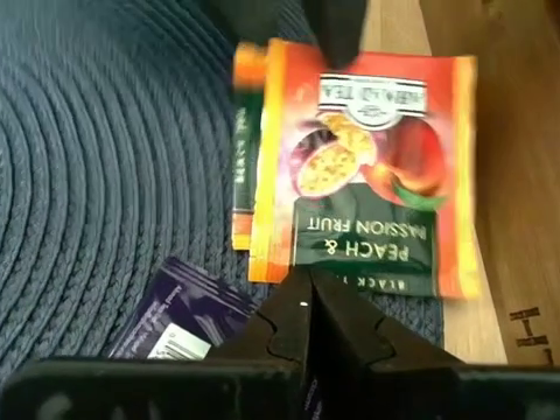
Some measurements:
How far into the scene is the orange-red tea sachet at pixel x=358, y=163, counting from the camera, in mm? 108 mm
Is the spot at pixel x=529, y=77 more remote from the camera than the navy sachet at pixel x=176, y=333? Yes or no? yes
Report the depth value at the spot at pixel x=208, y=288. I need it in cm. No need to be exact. 10 cm
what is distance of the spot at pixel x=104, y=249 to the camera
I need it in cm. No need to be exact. 10 cm
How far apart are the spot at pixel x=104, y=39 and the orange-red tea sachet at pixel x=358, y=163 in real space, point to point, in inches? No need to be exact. 4 in
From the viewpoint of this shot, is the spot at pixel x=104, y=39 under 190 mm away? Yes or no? yes
